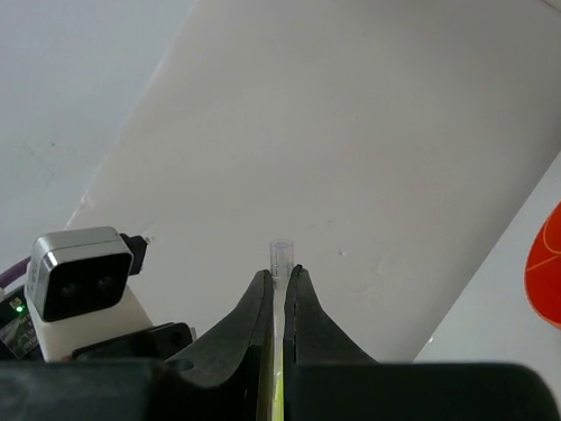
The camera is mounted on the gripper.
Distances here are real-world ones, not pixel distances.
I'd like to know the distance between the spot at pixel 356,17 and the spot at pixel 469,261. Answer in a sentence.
The actual distance between the spot at pixel 356,17 and the spot at pixel 469,261 is close to 39.4 centimetres.
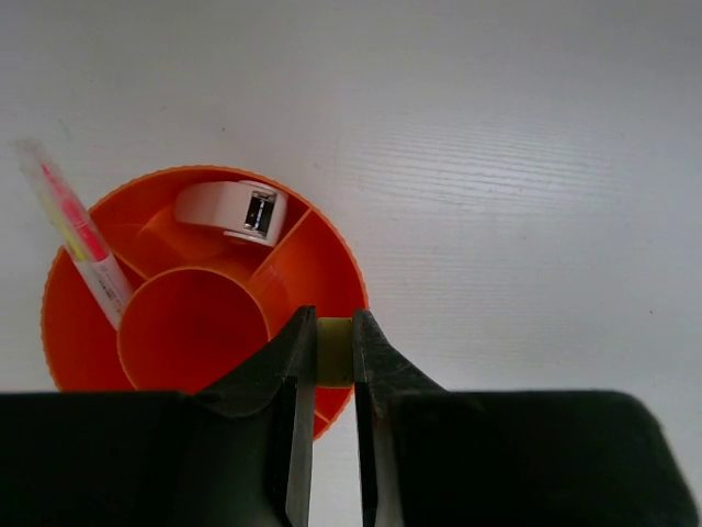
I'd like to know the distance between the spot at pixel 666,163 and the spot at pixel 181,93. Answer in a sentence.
The actual distance between the spot at pixel 666,163 and the spot at pixel 181,93 is close to 33.8 centimetres.
